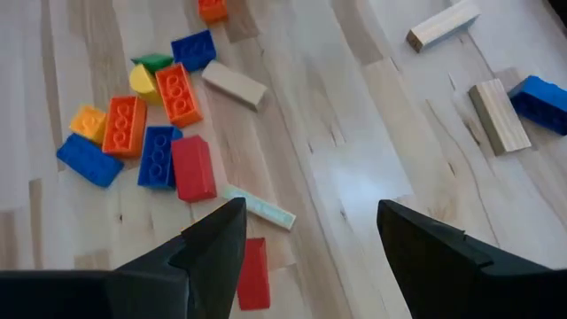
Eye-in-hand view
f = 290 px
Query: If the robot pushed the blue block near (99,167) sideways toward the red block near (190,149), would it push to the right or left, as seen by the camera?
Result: right
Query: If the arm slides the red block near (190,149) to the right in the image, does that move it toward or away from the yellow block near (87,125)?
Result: away from
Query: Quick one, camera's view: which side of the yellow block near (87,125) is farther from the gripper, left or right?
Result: left
